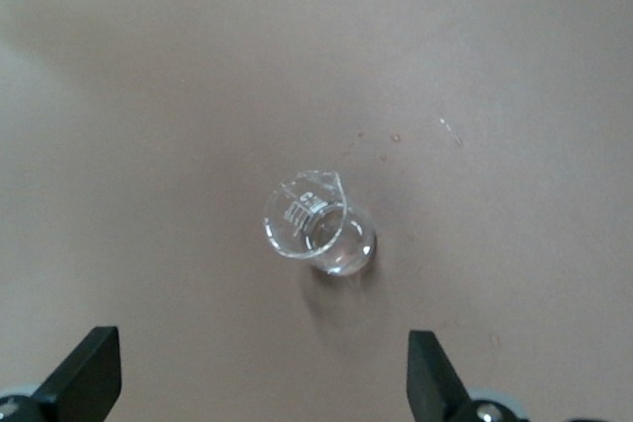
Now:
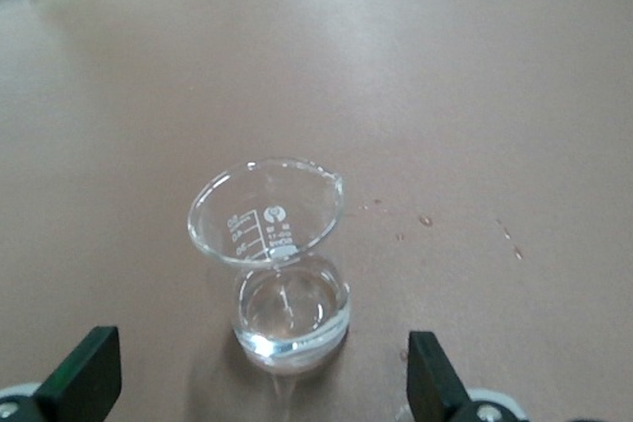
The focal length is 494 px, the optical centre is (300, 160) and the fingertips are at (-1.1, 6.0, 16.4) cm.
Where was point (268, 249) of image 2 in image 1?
[310, 211]
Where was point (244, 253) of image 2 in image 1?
[299, 221]
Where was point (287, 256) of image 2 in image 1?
[322, 208]
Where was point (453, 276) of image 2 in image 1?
[424, 176]
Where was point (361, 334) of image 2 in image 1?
[383, 235]
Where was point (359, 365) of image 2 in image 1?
[389, 252]
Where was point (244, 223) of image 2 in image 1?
[292, 210]
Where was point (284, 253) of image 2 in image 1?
[319, 207]
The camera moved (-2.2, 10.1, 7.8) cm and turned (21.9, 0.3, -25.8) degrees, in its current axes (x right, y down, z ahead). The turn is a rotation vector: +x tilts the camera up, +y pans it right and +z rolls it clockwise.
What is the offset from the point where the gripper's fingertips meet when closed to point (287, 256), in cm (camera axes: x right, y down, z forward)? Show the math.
Match in image 1: (322, 208)
Lens distortion: small
With the camera's turn undone = (322, 208) rotated by (-21.9, -0.3, 25.8) degrees = (250, 415)
Shift in y = 415 - 256 = 159 px
Pixels from centre = 415 - 160 = 255 px
Depth = (focal length * move down - pixels from centre * move ahead) / shift = (494 * 10.1 - 255 * 7.8) / 159 = (4989.4 - 1989) / 159 = 3000.4 / 159 = 18.9 cm
Right of the camera = (x - centre x) * depth / focal length = (287 - 300) * 18.9 / 494 = -0.5 cm
Down from the camera = (y - centre y) * depth / focal length = (256 - 160) * 18.9 / 494 = 3.7 cm
Offset = (right, down, depth) - fingertips = (-0.5, 3.7, 18.9) - (-1.1, 6.0, 16.4) = (0.6, -2.3, 2.5) cm
Between the fingers? no
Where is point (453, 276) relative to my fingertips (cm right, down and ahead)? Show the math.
Match in image 1: (424, 176)
Lens distortion: small
With the camera's turn undone = (424, 176) rotated by (-21.9, -0.3, 25.8) degrees = (368, 431)
Shift in y = 431 - 276 = 155 px
Pixels from centre = 431 - 160 = 271 px
Depth = (focal length * move down - pixels from centre * move ahead) / shift = (494 * 10.1 - 271 * 7.8) / 155 = (4989.4 - 2113.8) / 155 = 2875.6 / 155 = 18.6 cm
Right of the camera = (x - centre x) * depth / focal length = (453 - 300) * 18.6 / 494 = 5.8 cm
Down from the camera = (y - centre y) * depth / focal length = (276 - 160) * 18.6 / 494 = 4.4 cm
Offset = (right, down, depth) - fingertips = (5.8, 4.4, 18.6) - (-1.1, 6.0, 16.4) = (6.9, -1.6, 2.2) cm
Between the fingers? no
